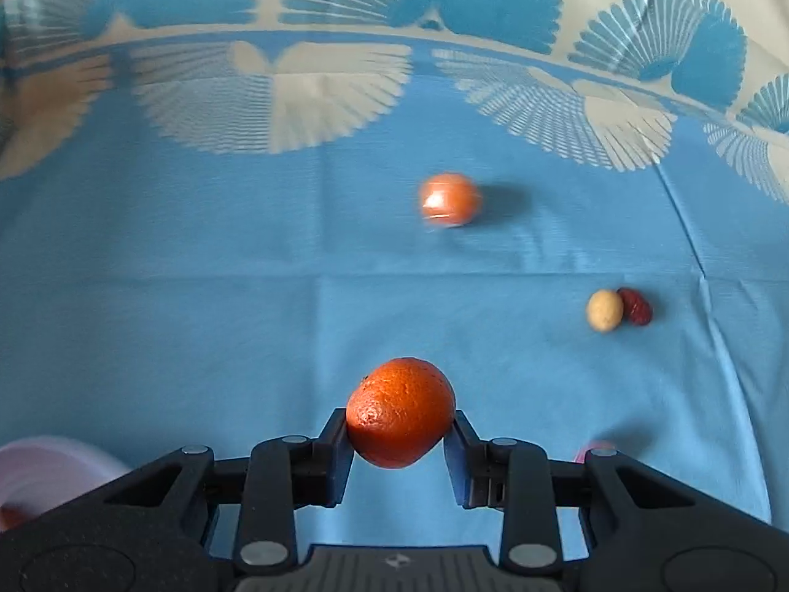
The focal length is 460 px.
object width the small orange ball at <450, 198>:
4.2 cm
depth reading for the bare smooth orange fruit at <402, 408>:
12.5 cm
